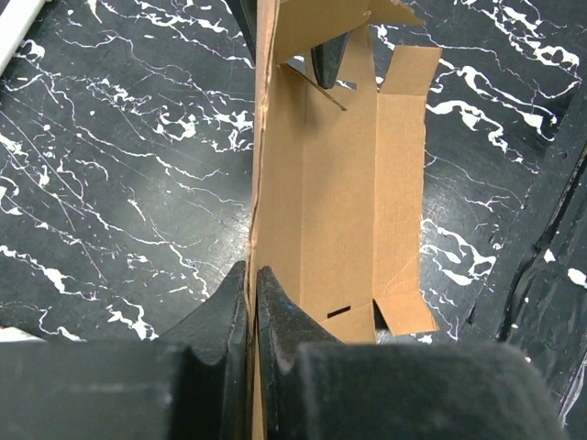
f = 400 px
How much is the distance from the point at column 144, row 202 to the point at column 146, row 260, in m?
0.057 m
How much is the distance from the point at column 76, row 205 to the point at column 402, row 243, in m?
0.303 m
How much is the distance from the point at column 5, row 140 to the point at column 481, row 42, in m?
0.501 m
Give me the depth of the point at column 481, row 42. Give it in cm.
42.7 cm
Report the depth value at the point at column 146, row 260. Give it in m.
0.361 m
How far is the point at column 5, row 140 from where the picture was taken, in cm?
37.9 cm
